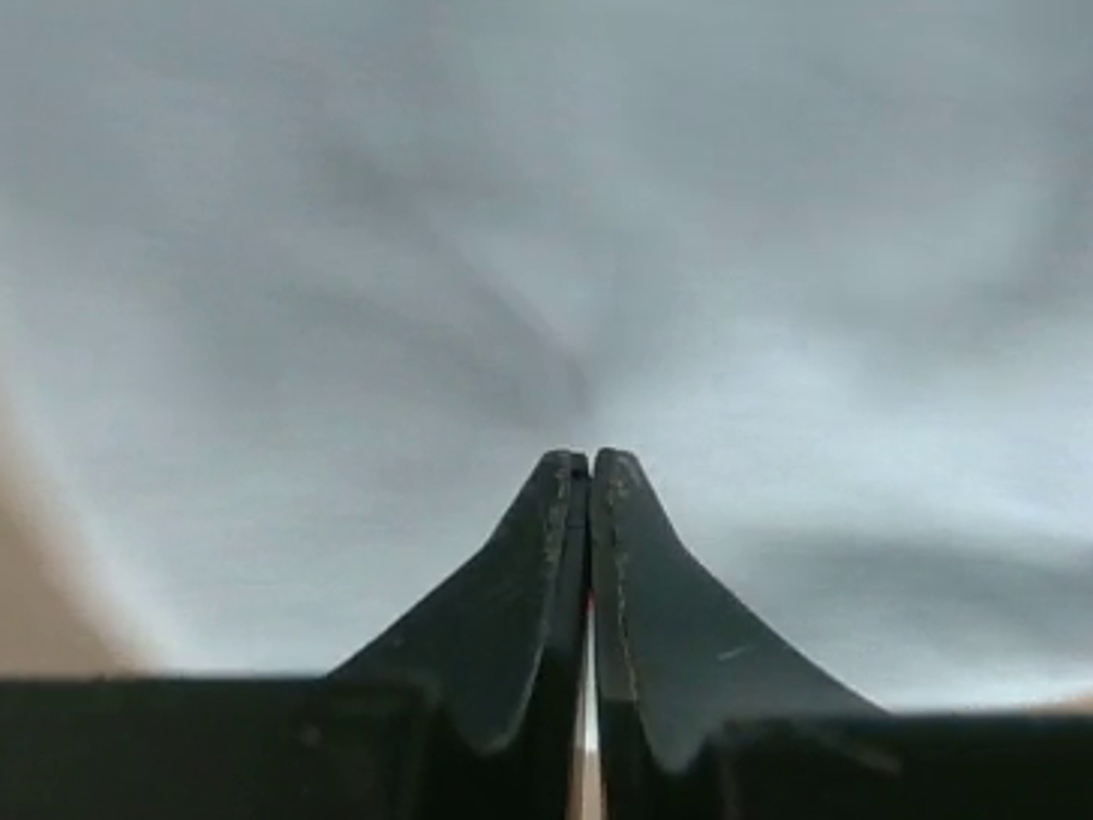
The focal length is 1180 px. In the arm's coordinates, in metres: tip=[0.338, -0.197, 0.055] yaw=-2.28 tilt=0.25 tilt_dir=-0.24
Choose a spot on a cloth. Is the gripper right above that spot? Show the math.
Cloth: pixel (752, 46)
Where the gripper would land: (610, 362)
Gap right in the image ~ 0.017 m
Gap up in the image ~ 0.046 m
Image right, in the arm's axes = (cos(yaw), sin(yaw)) = (cos(-2.28), sin(-2.28)) = (-0.651, -0.759)
Image up, in the arm's axes = (-sin(yaw), cos(yaw)) = (0.759, -0.651)
Move = gap right * image right + gap up * image up = 0.017 * (-0.651, -0.759) + 0.046 * (0.759, -0.651) = (0.024, -0.043) m
New position = tip + move = (0.338, -0.197) + (0.024, -0.043) = (0.362, -0.240) m
Distance to move = sqrt(0.024**2 + (-0.043)**2) = 0.049 m
Lined up (within 0.02 m)? 0.049 >= 0.02, so no
